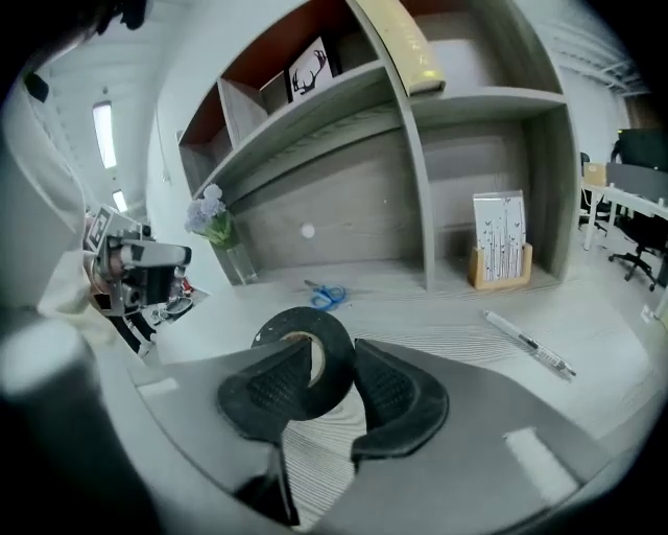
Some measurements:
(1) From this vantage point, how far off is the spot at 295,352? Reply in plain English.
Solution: That's 88 millimetres.
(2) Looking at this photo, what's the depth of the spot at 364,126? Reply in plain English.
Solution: It's about 251 millimetres away.
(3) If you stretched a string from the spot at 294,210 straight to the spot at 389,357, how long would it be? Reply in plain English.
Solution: They're about 434 millimetres apart.
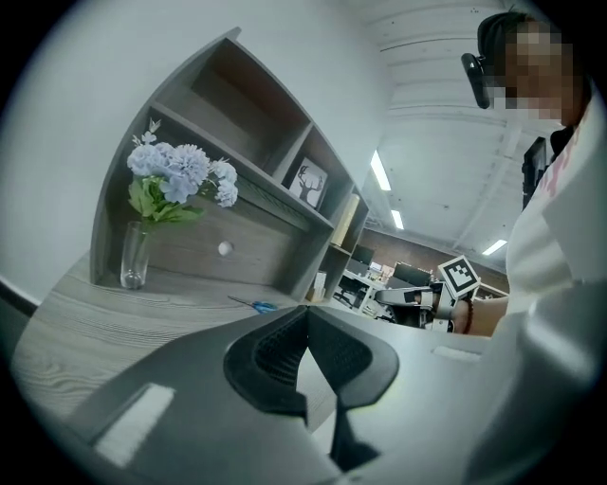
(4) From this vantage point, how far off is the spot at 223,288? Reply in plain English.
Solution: That's 392 millimetres.
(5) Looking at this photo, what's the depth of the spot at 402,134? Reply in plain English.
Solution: It's about 1528 millimetres away.
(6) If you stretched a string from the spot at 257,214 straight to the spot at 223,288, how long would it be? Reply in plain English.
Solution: They're about 262 millimetres apart.
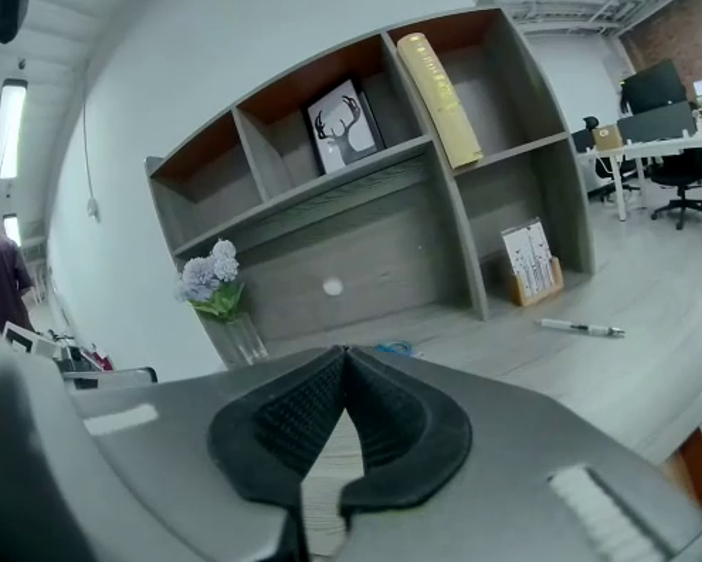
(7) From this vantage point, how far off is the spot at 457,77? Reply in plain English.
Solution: That's 309 millimetres.
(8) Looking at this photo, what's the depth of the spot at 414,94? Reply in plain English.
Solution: It's about 250 millimetres away.
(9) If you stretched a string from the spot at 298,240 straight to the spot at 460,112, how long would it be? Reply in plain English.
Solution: They're about 428 millimetres apart.
